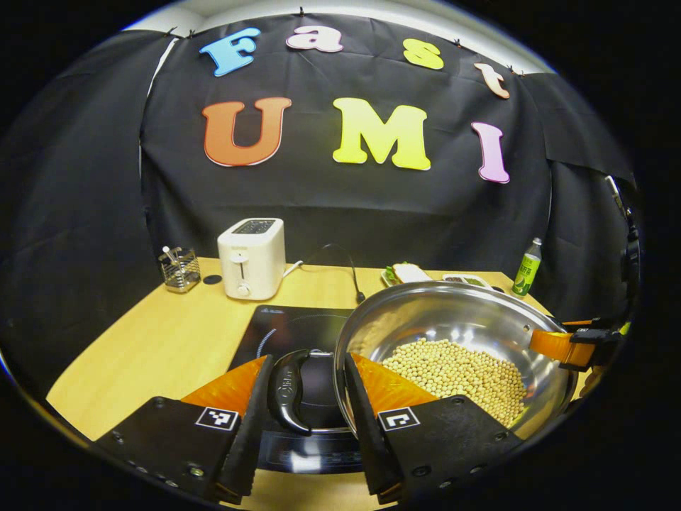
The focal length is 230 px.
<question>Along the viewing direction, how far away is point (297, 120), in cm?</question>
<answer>about 60.3 cm</answer>
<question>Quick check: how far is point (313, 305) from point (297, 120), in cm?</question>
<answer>about 63.8 cm</answer>
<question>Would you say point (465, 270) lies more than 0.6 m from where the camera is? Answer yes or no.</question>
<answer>yes</answer>
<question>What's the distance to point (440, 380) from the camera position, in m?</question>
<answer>about 0.191 m</answer>
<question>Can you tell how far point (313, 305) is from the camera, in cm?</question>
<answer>about 47.7 cm</answer>
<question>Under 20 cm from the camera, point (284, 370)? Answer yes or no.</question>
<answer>yes</answer>
